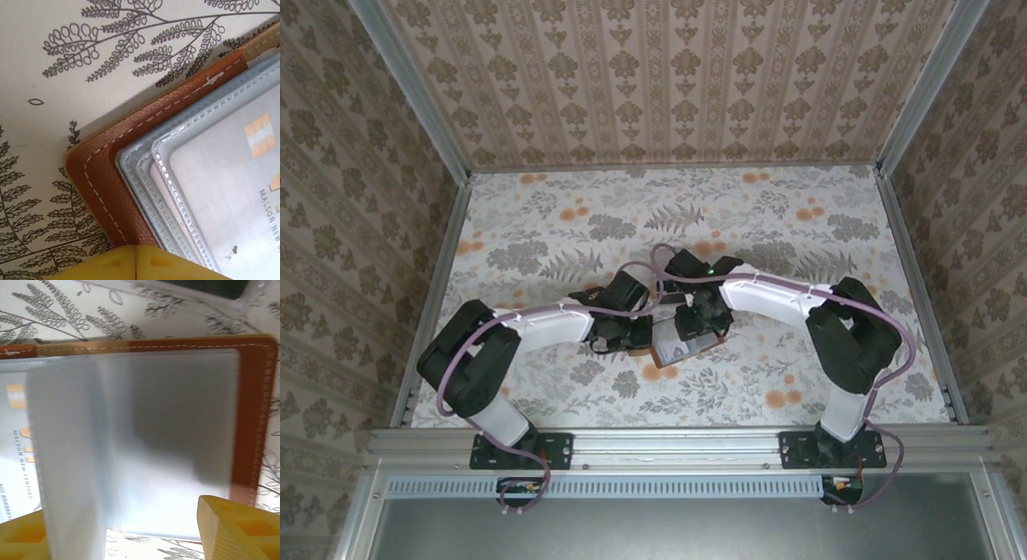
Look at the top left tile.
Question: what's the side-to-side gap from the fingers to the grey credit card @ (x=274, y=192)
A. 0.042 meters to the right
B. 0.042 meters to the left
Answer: A

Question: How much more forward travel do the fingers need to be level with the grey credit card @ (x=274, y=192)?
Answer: 0.011 meters.

